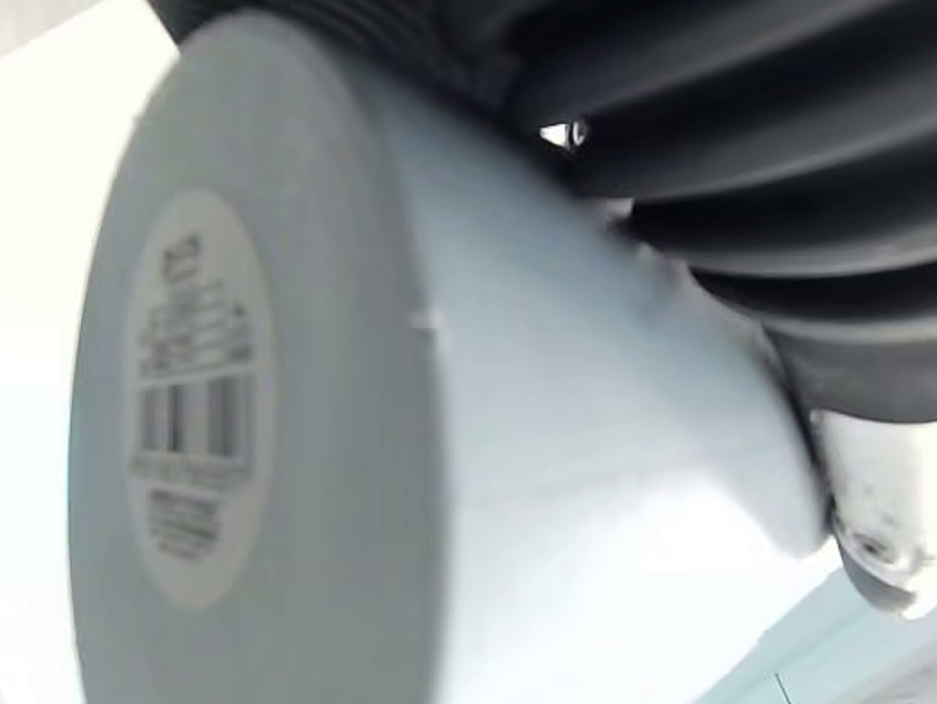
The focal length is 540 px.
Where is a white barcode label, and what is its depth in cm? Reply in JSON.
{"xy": [202, 362], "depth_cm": 6.6}
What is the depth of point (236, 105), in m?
0.063
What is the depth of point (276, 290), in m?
0.059
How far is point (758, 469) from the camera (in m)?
0.076
